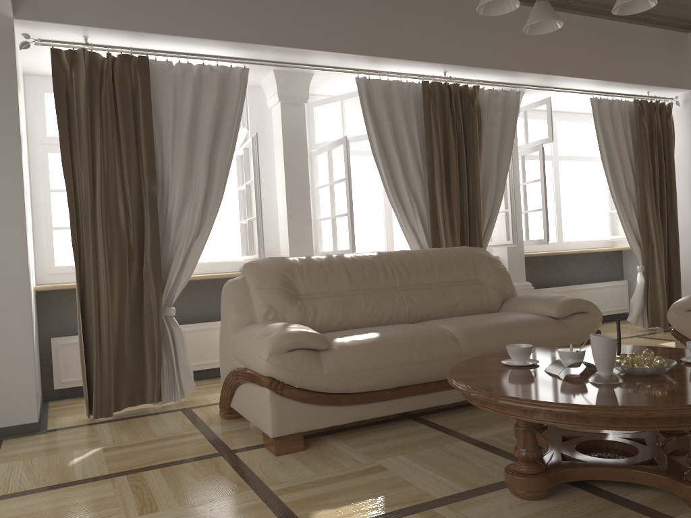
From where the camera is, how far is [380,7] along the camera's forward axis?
14.2ft

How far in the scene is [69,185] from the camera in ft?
11.5

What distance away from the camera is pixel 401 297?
3.58 metres

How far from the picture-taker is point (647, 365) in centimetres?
209

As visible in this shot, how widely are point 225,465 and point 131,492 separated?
41 centimetres

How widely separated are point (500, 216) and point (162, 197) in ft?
10.2

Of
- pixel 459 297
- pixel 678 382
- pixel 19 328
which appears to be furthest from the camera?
pixel 459 297

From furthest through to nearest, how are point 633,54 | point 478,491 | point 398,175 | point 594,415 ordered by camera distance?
point 633,54 > point 398,175 > point 478,491 > point 594,415

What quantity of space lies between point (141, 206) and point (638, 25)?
15.5ft

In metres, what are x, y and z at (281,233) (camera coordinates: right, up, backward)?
(-0.51, 0.20, -4.70)

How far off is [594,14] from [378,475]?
181 inches

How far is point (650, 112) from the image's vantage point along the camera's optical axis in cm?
572

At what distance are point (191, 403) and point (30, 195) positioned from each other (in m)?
1.90

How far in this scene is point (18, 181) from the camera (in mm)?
3307

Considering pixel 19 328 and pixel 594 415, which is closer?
pixel 594 415

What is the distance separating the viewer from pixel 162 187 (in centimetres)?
386

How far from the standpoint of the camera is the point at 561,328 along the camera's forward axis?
3.41m

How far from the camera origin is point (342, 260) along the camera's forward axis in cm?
362

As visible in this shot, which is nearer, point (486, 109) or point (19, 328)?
point (19, 328)

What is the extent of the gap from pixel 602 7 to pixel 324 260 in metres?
3.56

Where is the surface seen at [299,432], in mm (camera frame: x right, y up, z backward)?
(-209, -794, -2747)

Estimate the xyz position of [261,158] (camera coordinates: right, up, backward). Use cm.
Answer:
(-68, 81, -486)

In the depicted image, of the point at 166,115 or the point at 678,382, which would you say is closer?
the point at 678,382
